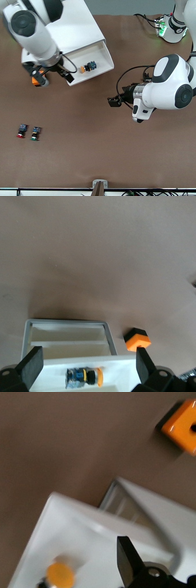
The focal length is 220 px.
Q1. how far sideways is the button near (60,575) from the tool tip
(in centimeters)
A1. 0.4 centimeters to the right, more or less.

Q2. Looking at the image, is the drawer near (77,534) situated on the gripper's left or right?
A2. Looks like right.

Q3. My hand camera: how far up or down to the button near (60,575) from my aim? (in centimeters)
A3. Approximately 10.0 centimeters down.

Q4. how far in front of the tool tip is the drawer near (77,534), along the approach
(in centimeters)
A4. About 11.5 centimeters.

